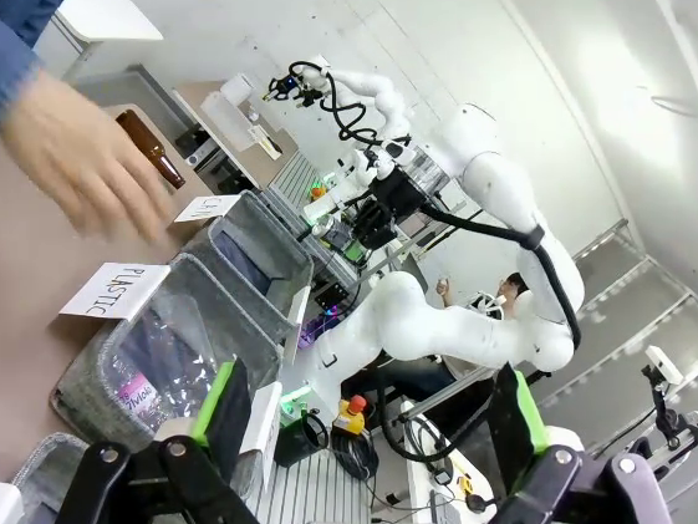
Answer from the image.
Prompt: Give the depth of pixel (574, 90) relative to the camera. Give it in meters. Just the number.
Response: 2.870

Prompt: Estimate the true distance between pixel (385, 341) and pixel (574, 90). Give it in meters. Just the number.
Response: 2.903

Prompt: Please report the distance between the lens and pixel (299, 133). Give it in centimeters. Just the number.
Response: 306.0

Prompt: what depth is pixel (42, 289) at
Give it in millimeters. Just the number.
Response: 458

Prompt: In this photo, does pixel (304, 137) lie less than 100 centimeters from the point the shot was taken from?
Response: No.

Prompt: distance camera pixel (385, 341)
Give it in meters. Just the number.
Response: 0.895

